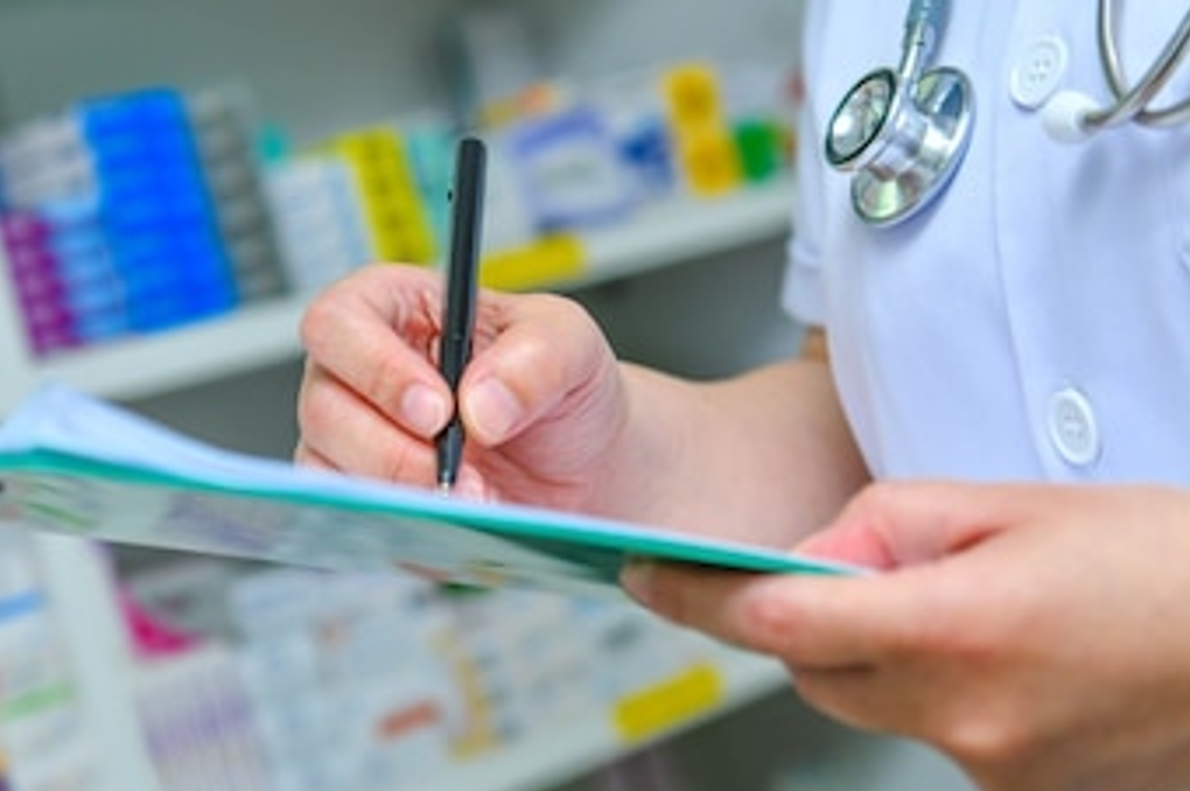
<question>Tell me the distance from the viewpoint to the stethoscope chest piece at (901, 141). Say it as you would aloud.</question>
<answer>forty inches</answer>
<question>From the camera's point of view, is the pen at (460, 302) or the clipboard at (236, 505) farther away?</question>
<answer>the pen</answer>
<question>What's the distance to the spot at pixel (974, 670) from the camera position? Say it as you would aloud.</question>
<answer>thirty-two inches</answer>
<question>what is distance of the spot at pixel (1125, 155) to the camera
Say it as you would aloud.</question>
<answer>thirty-seven inches</answer>
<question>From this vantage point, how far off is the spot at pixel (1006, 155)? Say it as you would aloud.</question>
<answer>thirty-nine inches</answer>
